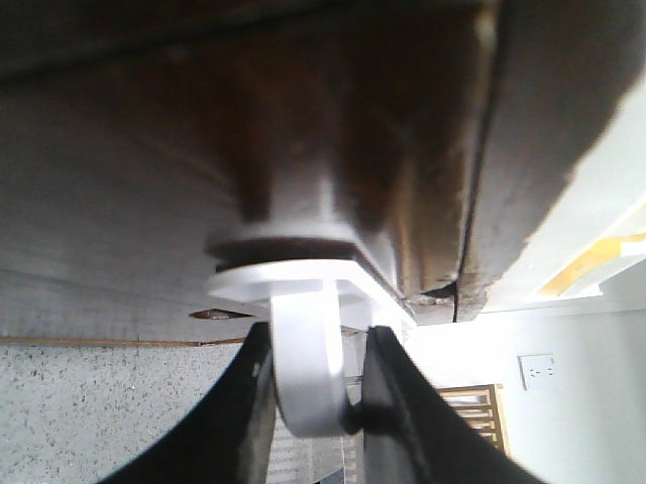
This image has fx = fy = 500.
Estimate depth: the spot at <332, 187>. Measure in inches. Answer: Approx. 2.6 inches
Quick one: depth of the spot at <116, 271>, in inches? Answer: Approx. 4.0 inches
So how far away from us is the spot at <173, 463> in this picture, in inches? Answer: Approx. 2.5 inches
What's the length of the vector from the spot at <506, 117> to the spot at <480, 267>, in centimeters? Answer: Approx. 8.5 centimeters
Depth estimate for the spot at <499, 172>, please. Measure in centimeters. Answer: Approx. 6.9 centimeters
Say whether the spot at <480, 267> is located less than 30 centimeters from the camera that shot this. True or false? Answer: True
